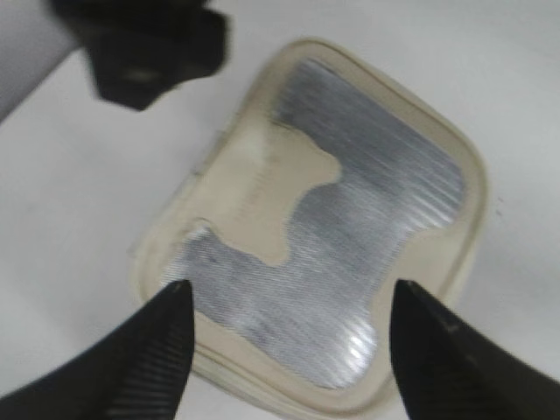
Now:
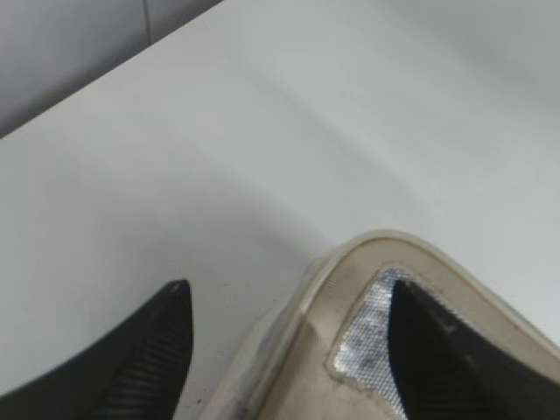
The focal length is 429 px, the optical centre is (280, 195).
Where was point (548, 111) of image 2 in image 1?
out of view
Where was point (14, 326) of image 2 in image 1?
[105, 144]
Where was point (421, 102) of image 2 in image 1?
out of view
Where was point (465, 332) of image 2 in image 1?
on the gripper
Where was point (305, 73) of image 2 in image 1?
out of view
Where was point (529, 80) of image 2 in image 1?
out of view
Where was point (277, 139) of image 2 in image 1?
out of view
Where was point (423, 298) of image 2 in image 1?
on the gripper
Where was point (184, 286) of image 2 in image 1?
on the gripper
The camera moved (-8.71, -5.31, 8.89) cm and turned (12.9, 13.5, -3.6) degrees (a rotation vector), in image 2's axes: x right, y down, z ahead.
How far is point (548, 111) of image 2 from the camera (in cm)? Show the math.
Match in image 1: out of view, so can't triangulate
Estimated depth: about 41.1 cm
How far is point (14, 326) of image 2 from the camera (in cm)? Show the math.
Match in image 1: (105, 144)
Lens distortion: small
Without the rotation = (105, 144) rotated by (-12.9, -13.5, 3.6) degrees = (-26, 225)
Disparity in y = 225 - 326 = -101 px
Pixels from centre = 225 - 195 = 30 px
Depth = (focal length * move down - pixels from centre * move ahead) / disparity = (429 * (-5.31) - 30 * 8.89) / (-101) = (-2277.99 - 266.7) / (-101) = -2544.69 / (-101) = 25.2 cm
